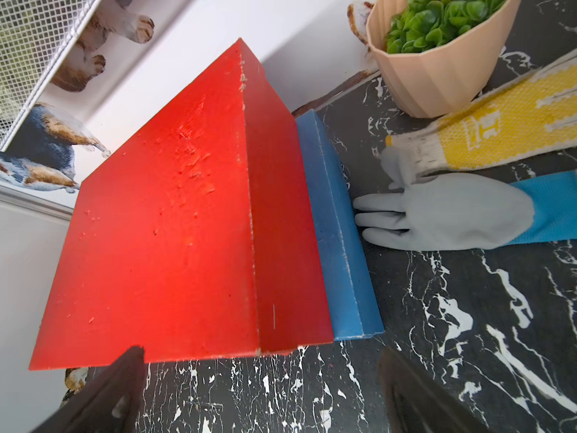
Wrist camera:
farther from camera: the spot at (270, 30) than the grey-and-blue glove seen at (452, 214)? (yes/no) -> yes
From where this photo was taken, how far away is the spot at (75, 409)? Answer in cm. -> 5.7 cm
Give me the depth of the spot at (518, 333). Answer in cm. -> 25.5 cm
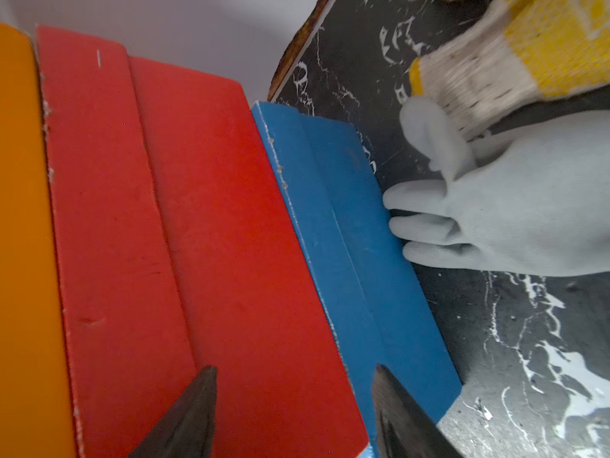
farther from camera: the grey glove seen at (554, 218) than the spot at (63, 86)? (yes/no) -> yes
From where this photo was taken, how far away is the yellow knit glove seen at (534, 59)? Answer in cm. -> 15.2 cm
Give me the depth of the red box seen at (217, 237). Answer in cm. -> 13.7 cm
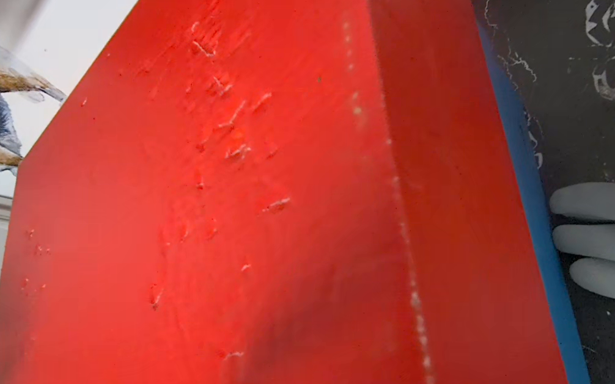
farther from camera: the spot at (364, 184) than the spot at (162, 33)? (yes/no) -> no
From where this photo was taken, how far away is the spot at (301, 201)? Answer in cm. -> 11.0 cm
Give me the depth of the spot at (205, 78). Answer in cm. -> 16.5 cm
